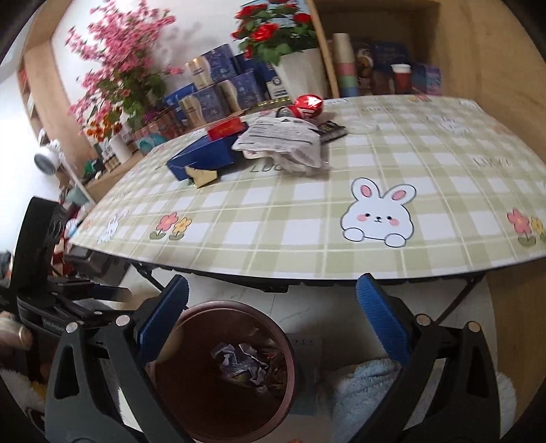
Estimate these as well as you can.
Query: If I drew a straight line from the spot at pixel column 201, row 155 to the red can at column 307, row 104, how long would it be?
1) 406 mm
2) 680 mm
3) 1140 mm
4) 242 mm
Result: 4
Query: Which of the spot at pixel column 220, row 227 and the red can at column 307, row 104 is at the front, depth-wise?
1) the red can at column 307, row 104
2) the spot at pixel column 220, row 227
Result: 2
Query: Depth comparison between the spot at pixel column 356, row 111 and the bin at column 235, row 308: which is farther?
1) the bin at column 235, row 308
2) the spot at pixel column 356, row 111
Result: 2
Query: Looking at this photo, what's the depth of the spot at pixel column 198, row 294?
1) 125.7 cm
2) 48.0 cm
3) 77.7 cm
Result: 3
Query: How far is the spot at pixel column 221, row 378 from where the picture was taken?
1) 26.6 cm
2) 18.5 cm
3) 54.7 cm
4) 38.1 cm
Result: 4
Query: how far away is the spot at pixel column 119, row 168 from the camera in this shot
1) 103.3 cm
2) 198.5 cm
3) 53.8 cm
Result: 1
